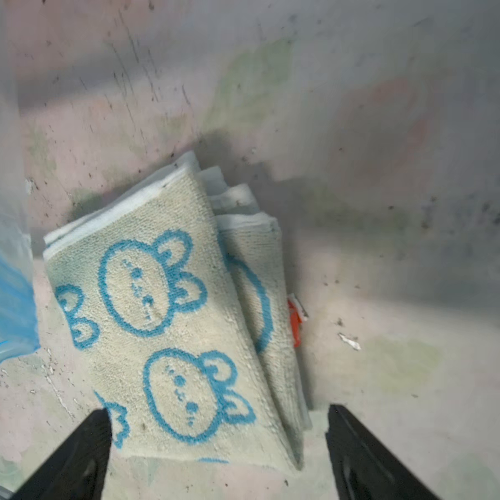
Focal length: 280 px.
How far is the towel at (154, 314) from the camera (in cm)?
14.5
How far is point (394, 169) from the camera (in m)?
0.117
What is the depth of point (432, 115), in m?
0.109
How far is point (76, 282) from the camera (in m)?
0.166
